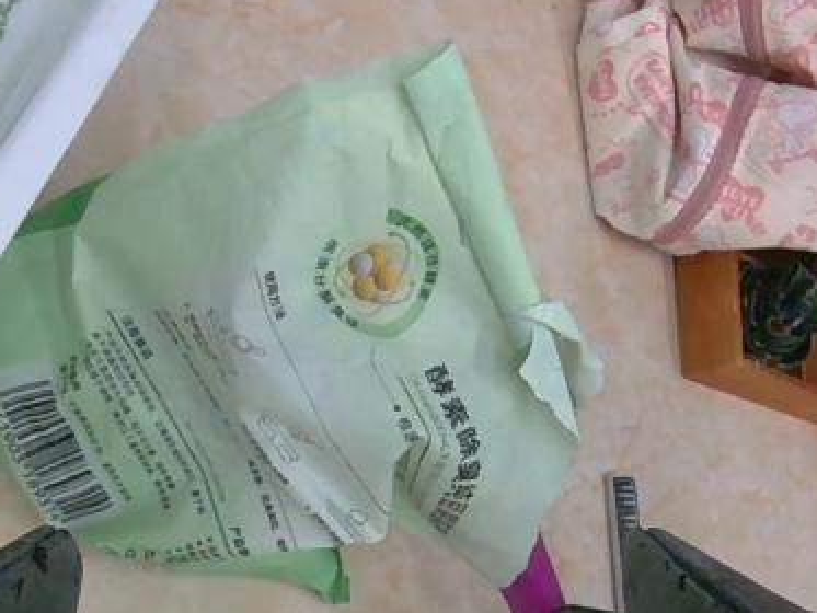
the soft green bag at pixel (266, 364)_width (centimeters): 21
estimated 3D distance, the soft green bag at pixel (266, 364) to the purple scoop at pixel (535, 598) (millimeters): 193
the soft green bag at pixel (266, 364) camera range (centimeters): 34
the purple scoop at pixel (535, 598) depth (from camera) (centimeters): 45
